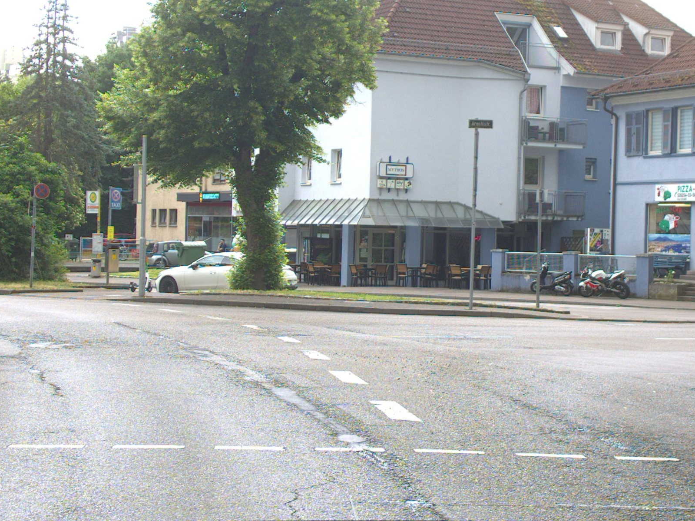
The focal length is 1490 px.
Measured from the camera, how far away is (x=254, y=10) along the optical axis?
109ft

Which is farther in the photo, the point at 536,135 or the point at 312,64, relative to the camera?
the point at 536,135

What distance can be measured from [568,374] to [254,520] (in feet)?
33.9

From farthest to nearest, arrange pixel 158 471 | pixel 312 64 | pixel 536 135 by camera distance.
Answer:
pixel 536 135 → pixel 312 64 → pixel 158 471

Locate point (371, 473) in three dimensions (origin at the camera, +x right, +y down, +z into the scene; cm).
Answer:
(15, 136, 954)

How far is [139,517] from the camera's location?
25.7ft

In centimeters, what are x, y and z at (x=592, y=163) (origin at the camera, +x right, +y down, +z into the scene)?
(1003, -396, 6090)

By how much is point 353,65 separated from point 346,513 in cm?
3139

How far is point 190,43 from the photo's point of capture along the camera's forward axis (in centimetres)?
3496

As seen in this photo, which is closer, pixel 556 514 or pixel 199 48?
pixel 556 514

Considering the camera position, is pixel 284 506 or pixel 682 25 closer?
pixel 284 506

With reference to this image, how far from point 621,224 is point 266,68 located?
1103 inches

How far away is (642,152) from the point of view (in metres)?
53.9

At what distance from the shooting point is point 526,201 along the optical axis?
58.3m

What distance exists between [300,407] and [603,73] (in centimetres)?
4833

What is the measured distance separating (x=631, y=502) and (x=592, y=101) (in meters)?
53.2

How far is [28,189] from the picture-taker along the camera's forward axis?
44.2 meters

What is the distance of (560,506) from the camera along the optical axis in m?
8.56

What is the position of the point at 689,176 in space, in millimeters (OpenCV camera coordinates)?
(11872, -2915, 51645)

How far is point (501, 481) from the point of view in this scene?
370 inches

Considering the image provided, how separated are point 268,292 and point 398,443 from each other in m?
25.9

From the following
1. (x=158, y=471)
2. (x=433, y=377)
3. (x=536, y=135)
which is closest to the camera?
(x=158, y=471)

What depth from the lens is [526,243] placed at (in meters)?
61.6
